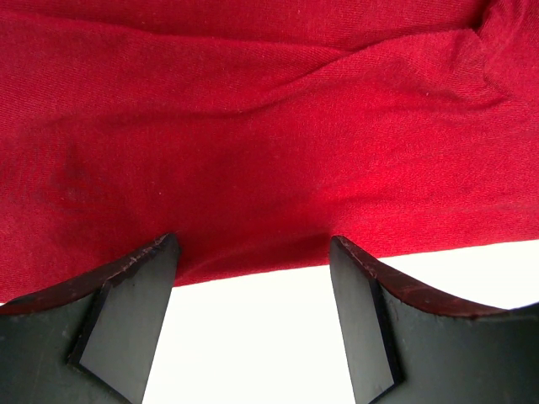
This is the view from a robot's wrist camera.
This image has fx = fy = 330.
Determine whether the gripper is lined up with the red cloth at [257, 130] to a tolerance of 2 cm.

No.

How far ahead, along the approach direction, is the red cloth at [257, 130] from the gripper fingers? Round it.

0.04 m.

